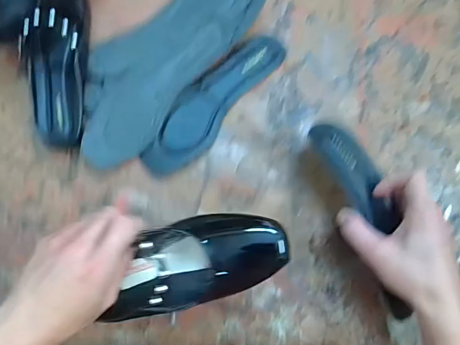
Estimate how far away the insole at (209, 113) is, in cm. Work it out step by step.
Edge pixels: (267, 35), (150, 173)
True size: about 22.0 cm
Size in the image = sqrt((267 - 150)^2 + (173 - 35)^2) = 181 px
Focal length: about 380 px
Distance = focal length * true size / size in the image = 380 * 22.0 / 181 = 46.2 cm
